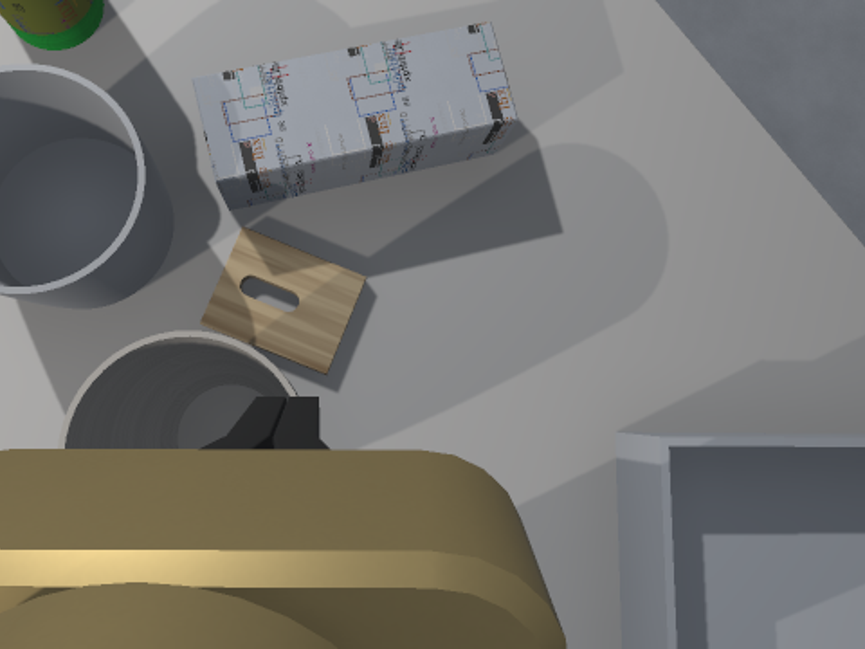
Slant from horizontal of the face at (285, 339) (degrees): 0
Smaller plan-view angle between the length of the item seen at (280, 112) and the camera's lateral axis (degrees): 14
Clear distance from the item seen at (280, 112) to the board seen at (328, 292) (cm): 1.2
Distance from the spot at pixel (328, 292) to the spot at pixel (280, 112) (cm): 8.9
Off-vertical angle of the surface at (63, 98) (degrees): 2
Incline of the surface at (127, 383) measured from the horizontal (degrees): 87
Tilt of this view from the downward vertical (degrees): 12
